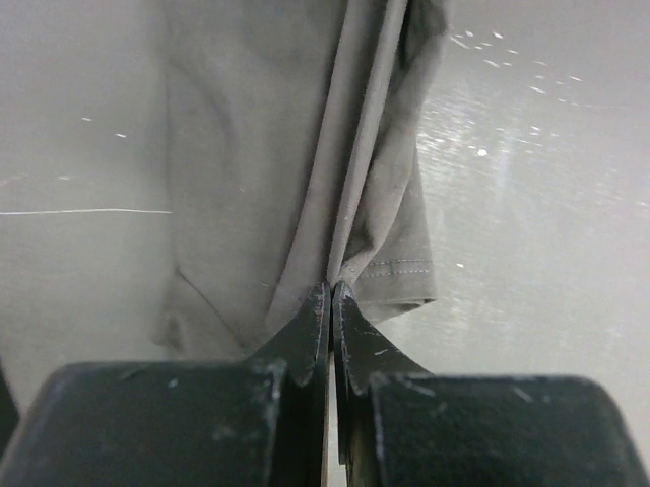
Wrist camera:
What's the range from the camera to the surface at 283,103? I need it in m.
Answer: roughly 0.179 m
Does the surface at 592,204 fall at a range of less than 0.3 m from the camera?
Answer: yes
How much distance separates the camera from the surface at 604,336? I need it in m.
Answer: roughly 0.198 m
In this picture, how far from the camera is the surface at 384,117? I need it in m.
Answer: roughly 0.172 m
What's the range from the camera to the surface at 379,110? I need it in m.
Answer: roughly 0.172 m
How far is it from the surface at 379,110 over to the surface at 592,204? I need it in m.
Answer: roughly 0.118 m
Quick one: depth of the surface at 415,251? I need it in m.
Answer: roughly 0.183 m
